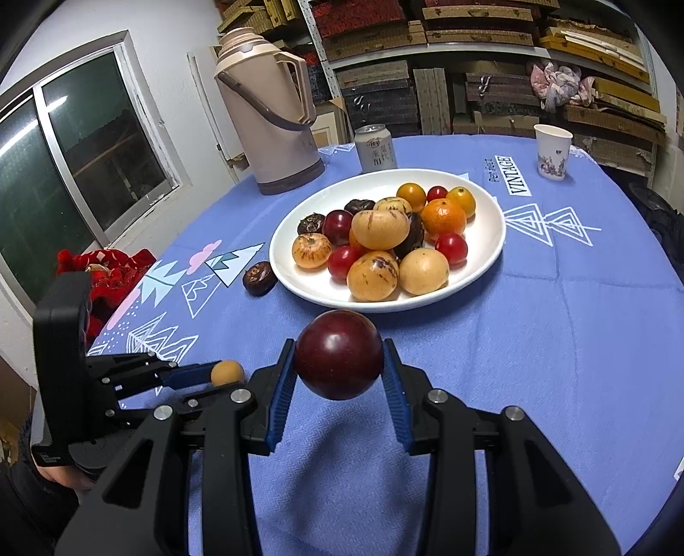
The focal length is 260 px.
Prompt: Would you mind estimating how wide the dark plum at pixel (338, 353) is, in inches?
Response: Around 1.6 inches across.

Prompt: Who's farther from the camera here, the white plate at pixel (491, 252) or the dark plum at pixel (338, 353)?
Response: Looks like the white plate.

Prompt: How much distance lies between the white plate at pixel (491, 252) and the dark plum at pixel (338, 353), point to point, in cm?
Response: I'd say 17.1 centimeters.

